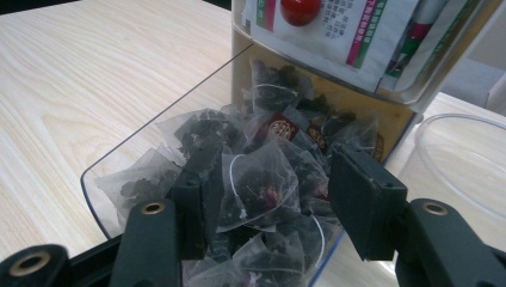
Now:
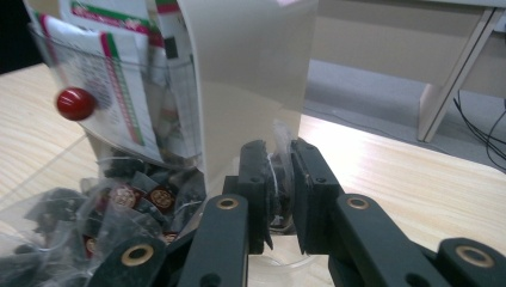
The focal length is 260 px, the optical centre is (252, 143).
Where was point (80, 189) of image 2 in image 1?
[230, 114]
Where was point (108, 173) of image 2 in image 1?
[259, 102]
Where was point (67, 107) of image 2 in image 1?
[296, 4]
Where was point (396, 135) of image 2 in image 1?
hidden
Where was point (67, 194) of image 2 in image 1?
[219, 116]
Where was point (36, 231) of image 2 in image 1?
[180, 150]
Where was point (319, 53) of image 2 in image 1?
hidden
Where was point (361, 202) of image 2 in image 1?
on the gripper
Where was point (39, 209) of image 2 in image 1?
[188, 128]
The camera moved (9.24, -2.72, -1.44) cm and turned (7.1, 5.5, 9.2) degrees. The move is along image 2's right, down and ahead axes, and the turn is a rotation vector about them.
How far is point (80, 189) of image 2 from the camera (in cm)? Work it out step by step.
Match in image 1: (230, 114)
Lens distortion: small
With the camera's turn undone = (230, 114) rotated by (-7.1, -5.5, -9.2) degrees = (203, 152)
Shift in x = 203 - 80 = 123 px
Pixels from centre = 203 - 252 = -49 px
Depth = (focal length · move right - pixels from centre · move ahead) / shift = (260 · 9.24 - (-49) · (-1.44)) / 123 = (2402.4 - 70.56) / 123 = 2331.84 / 123 = 19.0 cm
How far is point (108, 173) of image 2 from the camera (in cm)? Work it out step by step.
Match in image 1: (259, 102)
Lens distortion: small
With the camera's turn undone = (259, 102) rotated by (-7.1, -5.5, -9.2) degrees = (230, 136)
Shift in x = 230 - 108 = 122 px
Pixels from centre = 230 - 252 = -22 px
Depth = (focal length · move right - pixels from centre · move ahead) / shift = (260 · 9.24 - (-22) · (-1.44)) / 122 = (2402.4 - 31.68) / 122 = 2370.72 / 122 = 19.4 cm
